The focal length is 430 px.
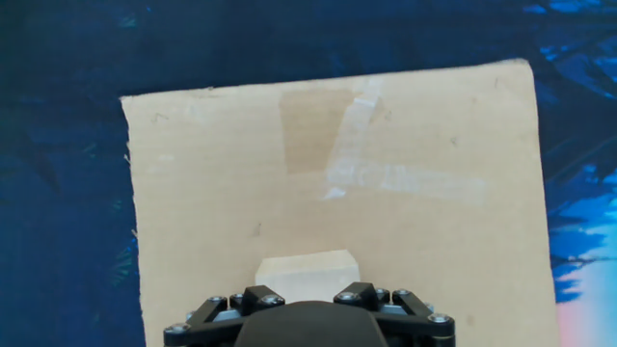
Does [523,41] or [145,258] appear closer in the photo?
[145,258]

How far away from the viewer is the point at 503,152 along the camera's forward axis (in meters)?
0.318

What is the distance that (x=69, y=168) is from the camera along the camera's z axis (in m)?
0.304

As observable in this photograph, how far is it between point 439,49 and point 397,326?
0.796ft

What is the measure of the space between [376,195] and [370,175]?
0.014 meters

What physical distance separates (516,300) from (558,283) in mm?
36

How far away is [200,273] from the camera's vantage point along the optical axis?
0.996 ft

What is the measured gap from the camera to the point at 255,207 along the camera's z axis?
0.305 meters

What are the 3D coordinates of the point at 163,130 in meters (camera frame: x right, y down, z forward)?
(-0.104, -0.034, 0.305)

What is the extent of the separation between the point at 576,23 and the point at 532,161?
110 mm

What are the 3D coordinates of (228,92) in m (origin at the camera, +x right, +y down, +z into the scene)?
(-0.060, -0.062, 0.308)

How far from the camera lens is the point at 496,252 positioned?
316mm

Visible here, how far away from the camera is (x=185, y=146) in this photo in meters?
0.305

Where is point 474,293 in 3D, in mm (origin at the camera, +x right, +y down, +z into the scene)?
(117, 82, 314)

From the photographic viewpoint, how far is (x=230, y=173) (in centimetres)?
30.5

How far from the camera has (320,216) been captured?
1.009 feet

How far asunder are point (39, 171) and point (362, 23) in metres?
0.250

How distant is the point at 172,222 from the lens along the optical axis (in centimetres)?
30.4

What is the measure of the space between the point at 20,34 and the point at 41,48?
0.018 metres

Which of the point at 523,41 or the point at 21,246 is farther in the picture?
the point at 523,41
